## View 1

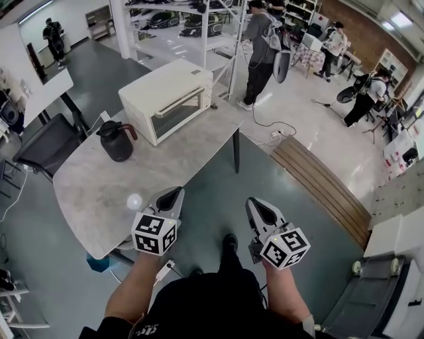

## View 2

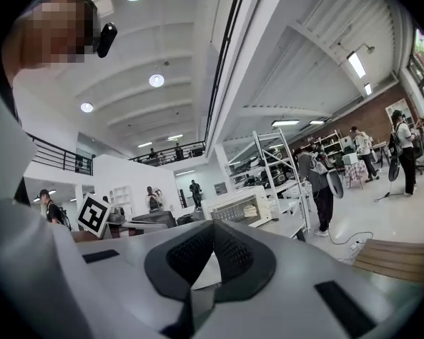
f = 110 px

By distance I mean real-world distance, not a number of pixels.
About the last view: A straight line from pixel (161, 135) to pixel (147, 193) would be 4.07 meters long.
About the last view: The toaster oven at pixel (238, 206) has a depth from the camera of 0.67 meters.
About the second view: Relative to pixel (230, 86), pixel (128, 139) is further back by 4.24 meters.
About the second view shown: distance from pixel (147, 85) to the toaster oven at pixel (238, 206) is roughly 5.60 meters
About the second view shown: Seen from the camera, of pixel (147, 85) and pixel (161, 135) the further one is pixel (161, 135).
